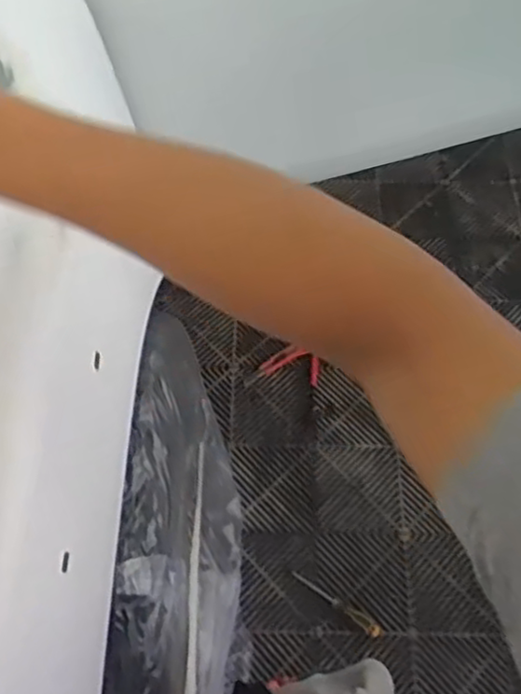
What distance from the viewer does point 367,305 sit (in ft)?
1.050

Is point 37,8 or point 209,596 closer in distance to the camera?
point 37,8

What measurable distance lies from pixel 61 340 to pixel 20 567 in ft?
0.544

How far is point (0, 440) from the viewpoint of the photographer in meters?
0.459

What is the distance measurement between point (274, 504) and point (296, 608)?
9.09 inches

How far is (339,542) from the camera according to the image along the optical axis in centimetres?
158.7

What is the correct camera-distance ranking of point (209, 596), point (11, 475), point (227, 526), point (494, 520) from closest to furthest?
point (494, 520)
point (11, 475)
point (209, 596)
point (227, 526)

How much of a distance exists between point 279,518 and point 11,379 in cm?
122.6

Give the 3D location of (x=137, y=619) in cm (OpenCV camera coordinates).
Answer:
(-13.4, 29.6, 76.2)

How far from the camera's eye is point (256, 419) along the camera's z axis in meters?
1.680

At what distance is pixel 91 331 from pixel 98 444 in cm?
9.5

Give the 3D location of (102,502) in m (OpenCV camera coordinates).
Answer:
(-0.133, 0.130, 0.583)

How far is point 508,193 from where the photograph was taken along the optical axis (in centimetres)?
205.3

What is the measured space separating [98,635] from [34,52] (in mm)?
484

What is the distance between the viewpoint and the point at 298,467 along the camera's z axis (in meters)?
1.653

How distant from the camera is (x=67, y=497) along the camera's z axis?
526 millimetres

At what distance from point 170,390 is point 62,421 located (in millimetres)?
416

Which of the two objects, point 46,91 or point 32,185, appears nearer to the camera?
point 32,185

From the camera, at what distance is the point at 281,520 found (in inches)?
63.69

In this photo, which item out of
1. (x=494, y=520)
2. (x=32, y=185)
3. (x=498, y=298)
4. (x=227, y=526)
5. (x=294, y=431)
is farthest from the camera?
(x=498, y=298)

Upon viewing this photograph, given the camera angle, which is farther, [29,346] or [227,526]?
[227,526]

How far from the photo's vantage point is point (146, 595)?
0.776m

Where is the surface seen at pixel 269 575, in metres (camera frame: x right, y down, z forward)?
(0.022, 0.513, 1.571)
